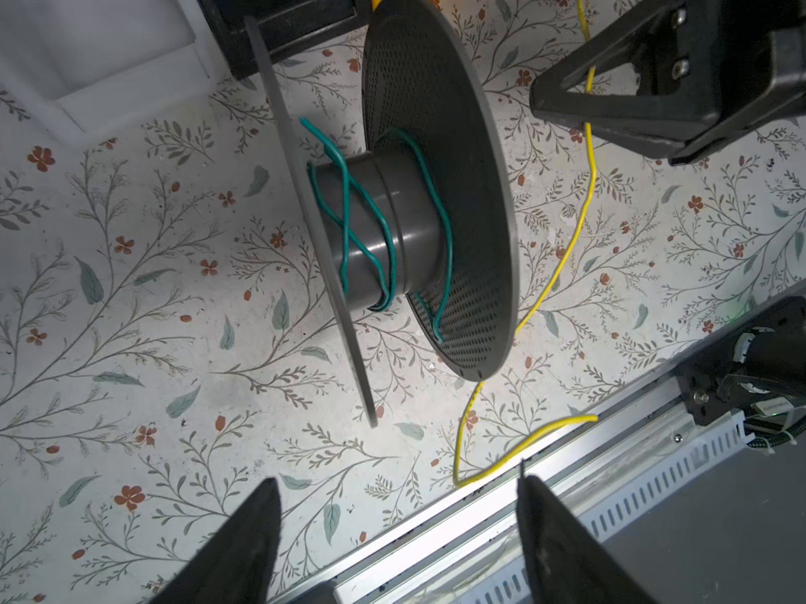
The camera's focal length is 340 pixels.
lateral correction for the spool @ (423, 97): Right
up/down move to align with the spool @ (423, 97) (tool frame): Up by 96 millimeters
the spool @ (423, 97) along-axis offset from the gripper tips: 108 millimeters
